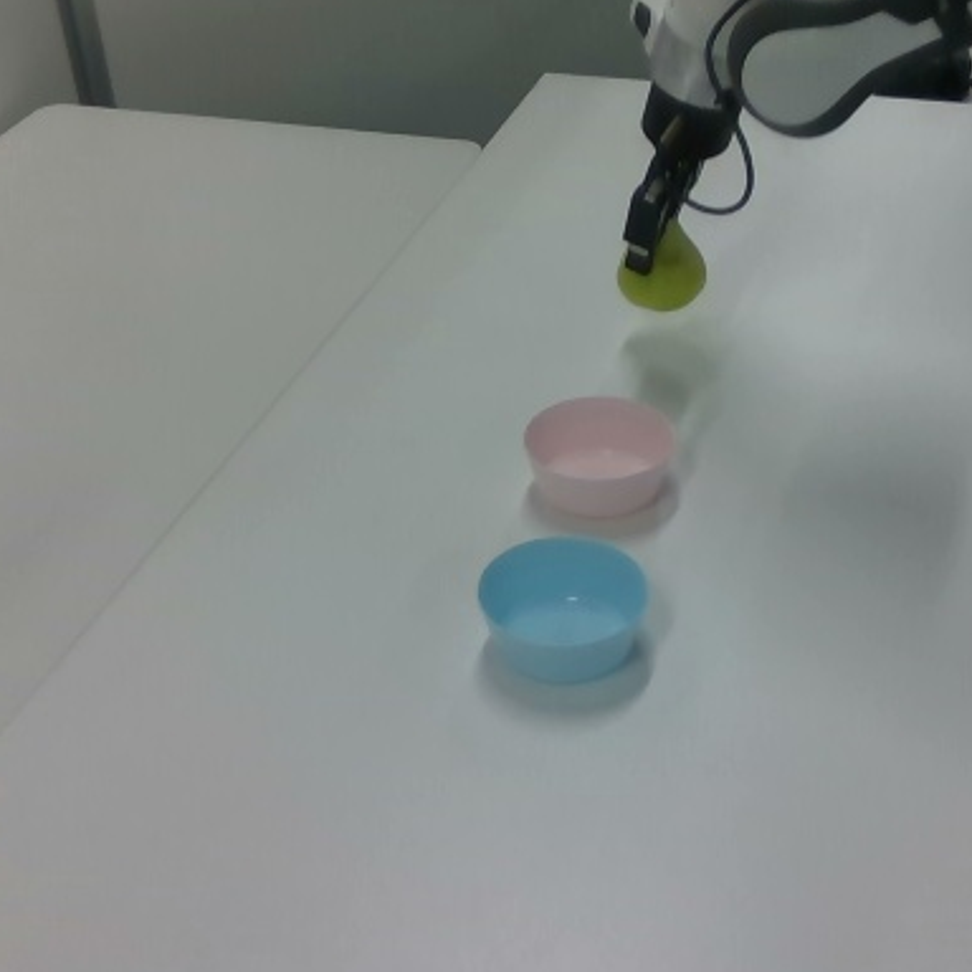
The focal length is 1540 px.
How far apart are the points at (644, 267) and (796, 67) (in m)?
0.31
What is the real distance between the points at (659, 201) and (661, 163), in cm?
3.3
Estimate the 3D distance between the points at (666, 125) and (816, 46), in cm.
21.0
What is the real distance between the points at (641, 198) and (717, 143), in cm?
7.3
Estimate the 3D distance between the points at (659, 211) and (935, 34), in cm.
29.1
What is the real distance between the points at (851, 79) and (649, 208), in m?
0.24
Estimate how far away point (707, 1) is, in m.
1.12
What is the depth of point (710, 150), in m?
1.22
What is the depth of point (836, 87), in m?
1.02
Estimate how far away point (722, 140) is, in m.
1.22
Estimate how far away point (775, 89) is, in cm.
103.5
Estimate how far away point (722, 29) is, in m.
1.13
